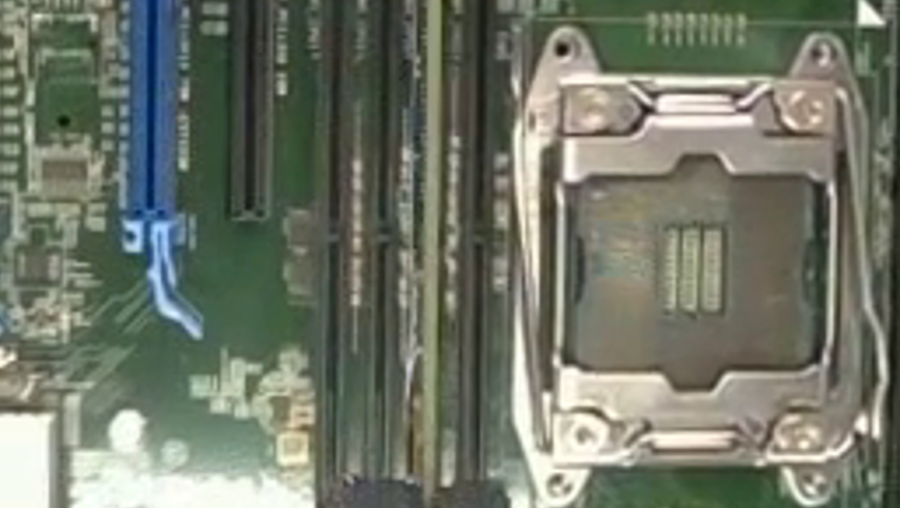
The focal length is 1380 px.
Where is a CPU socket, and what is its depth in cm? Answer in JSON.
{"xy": [695, 327], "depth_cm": 29.6}
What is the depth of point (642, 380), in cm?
29.5
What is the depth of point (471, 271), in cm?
29.6
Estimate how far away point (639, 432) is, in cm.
29.5
